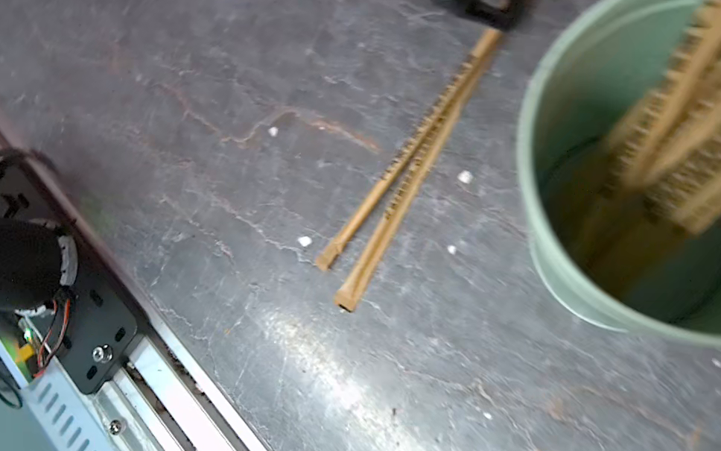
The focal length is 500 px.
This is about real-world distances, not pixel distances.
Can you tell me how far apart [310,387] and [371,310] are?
0.207ft

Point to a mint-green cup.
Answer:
(533, 160)

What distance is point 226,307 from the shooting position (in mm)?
364

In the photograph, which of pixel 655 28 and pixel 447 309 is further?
pixel 447 309

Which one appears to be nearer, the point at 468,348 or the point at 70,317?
the point at 468,348

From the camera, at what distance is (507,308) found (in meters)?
0.295

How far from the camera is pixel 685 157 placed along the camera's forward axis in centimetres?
17.9

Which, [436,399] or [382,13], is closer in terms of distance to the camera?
[436,399]

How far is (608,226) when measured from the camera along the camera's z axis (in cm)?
22.2

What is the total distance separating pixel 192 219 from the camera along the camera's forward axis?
0.385m

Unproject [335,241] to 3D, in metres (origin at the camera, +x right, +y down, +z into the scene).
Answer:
(-0.015, 0.011, 0.339)

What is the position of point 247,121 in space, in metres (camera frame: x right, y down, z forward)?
(-0.081, -0.070, 0.380)

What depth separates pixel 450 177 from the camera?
1.050ft

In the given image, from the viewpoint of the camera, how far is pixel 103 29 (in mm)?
444

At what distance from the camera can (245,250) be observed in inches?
14.39

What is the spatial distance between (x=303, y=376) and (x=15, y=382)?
0.252m

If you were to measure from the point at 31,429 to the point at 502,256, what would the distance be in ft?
1.253

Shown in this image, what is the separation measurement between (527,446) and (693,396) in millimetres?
93
